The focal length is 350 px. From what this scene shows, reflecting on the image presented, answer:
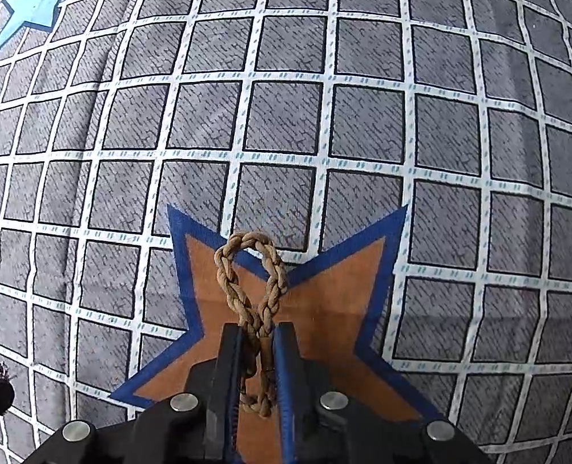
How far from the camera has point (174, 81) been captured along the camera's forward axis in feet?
0.473

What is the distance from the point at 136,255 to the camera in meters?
0.138

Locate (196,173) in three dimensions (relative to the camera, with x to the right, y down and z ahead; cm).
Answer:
(-3.6, -2.4, 13.8)

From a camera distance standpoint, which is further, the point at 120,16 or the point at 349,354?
the point at 120,16

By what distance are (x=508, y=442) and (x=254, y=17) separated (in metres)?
0.224

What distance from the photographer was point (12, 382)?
14.2cm

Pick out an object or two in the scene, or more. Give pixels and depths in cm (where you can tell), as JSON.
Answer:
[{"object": "braided tan rope bracelet", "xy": [241, 265]}, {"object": "brown star", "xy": [321, 290], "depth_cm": 12.8}]

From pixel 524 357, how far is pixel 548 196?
6.8cm

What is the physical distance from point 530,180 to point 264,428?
0.150 m

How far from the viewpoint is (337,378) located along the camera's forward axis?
0.124 m

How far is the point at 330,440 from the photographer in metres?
0.069

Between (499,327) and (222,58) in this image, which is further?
(222,58)

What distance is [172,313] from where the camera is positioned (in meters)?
0.134

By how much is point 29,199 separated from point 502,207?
0.734ft

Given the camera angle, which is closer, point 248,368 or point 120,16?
point 248,368

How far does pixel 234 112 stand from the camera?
139 mm

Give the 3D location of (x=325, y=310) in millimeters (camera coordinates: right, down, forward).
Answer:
(15, 29, 127)

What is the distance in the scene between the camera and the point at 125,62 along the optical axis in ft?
0.490
